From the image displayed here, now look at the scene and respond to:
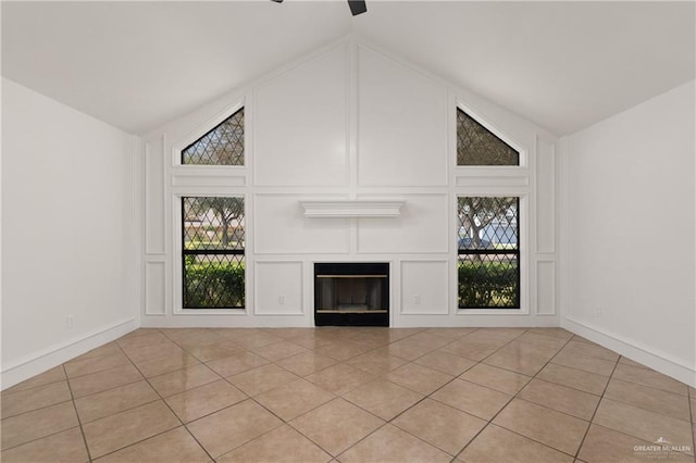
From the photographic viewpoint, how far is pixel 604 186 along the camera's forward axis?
347 cm

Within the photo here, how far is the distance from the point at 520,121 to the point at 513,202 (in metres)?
1.08

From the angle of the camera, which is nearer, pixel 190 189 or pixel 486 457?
pixel 486 457

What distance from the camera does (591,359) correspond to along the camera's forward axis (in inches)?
123

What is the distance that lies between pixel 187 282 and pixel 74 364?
149cm

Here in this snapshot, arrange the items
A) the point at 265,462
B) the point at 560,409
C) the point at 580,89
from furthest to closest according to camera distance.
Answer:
1. the point at 580,89
2. the point at 560,409
3. the point at 265,462

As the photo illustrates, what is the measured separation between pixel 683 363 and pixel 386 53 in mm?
4486

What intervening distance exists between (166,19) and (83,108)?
1406 millimetres

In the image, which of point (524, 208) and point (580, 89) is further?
point (524, 208)

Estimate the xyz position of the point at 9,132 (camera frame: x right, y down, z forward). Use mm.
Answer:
(-2780, -817, 2568)

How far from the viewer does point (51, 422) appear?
208cm

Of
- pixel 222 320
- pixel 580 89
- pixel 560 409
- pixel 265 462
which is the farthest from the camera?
pixel 222 320

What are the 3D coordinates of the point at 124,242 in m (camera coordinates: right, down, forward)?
(-2.83, 0.14, 3.97)

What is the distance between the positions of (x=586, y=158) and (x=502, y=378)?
111 inches

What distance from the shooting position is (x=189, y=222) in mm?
4336

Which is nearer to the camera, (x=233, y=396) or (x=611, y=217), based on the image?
(x=233, y=396)

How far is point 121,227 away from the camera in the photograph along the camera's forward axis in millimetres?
3916

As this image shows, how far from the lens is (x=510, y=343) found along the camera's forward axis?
3549 millimetres

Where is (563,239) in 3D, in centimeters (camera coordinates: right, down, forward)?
(283, 11, 411)

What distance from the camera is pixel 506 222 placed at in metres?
4.34

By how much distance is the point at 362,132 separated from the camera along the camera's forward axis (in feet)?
13.8

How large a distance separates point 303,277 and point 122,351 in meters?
2.12

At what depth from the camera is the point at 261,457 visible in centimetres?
174
